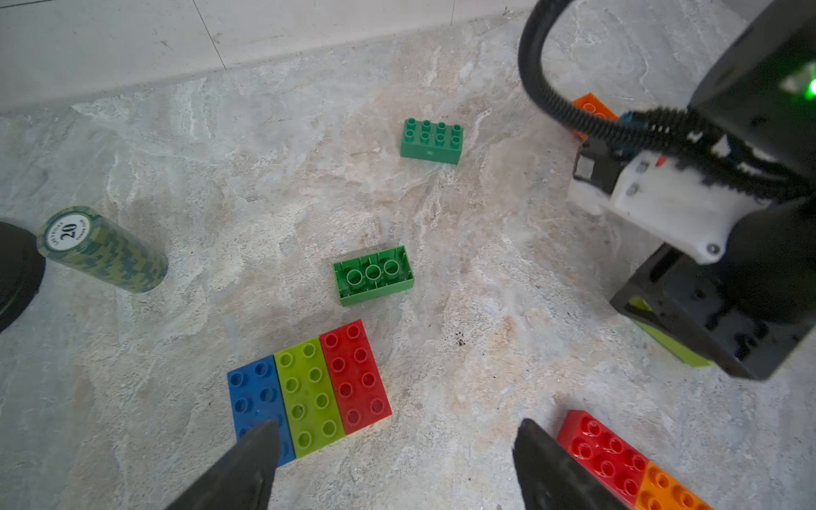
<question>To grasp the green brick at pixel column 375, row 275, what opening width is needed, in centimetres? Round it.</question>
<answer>4</answer>
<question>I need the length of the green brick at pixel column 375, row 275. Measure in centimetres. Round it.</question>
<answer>6</answer>
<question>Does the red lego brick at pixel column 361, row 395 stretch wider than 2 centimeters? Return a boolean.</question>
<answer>True</answer>
